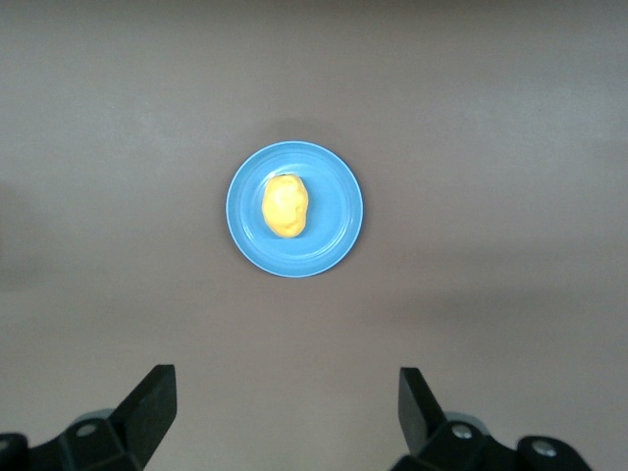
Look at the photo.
Give me the range from the camera to the plate at pixel (328,237). (Unit: metres) No need to be exact. -> About 0.58 m
Quick one: is the plate at pixel (328,237) under 0.4 m wide? -> Yes
